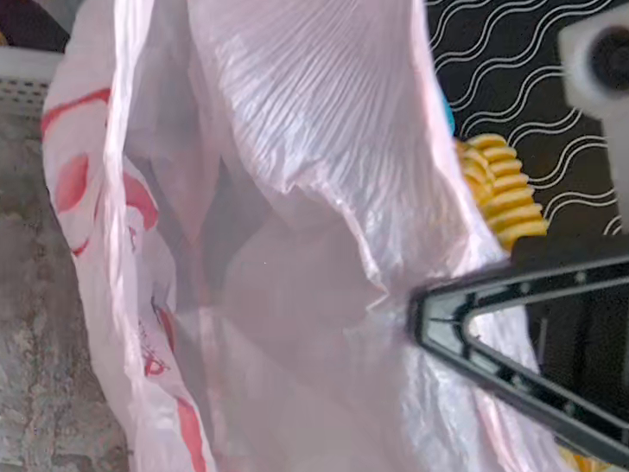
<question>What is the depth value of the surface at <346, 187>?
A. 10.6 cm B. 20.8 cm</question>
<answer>B</answer>
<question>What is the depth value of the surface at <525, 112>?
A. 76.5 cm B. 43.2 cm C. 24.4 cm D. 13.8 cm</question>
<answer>A</answer>
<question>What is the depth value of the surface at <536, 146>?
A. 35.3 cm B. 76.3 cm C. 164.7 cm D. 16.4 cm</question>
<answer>B</answer>
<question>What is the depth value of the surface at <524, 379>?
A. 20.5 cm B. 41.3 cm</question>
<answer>A</answer>
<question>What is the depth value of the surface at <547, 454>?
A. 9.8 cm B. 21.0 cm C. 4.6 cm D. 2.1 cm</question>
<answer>B</answer>
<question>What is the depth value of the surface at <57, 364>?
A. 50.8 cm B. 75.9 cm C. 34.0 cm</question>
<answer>C</answer>
